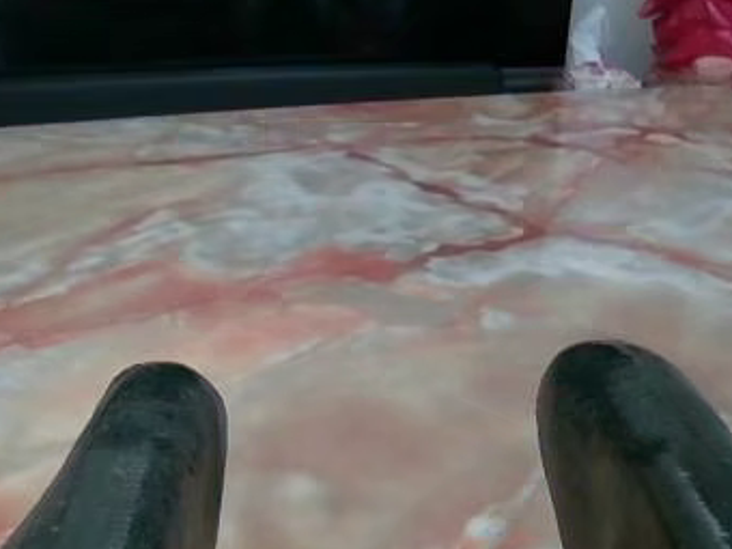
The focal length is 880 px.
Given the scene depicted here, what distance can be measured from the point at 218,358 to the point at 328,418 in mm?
70

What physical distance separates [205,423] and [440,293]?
34.4 cm

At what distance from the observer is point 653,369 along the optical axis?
0.316 feet

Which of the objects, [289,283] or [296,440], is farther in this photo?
[289,283]

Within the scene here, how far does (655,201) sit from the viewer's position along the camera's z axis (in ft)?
1.823

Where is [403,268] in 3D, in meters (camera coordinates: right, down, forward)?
(0.019, -0.002, 0.462)

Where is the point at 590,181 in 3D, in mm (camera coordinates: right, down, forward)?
(149, -60, 593)

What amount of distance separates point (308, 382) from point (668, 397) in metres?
0.275

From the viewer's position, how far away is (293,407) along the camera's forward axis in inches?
13.36

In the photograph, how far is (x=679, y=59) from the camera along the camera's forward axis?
1423 millimetres

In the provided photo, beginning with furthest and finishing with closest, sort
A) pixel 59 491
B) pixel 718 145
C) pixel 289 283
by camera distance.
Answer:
pixel 718 145 > pixel 289 283 > pixel 59 491

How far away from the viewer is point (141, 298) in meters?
0.435

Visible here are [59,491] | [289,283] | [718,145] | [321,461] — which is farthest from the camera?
[718,145]

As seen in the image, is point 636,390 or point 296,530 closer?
point 636,390

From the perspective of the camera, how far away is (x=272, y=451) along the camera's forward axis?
12.28 inches

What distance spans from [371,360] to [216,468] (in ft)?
0.908

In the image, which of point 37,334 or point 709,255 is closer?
point 37,334

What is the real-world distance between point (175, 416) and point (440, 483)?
0.218m

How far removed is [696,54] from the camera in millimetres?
1405

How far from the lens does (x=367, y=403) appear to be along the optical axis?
13.40 inches

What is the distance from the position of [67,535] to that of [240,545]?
21.2cm

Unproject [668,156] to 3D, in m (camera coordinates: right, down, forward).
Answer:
(0.218, -0.084, 0.651)

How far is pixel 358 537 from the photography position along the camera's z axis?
268mm
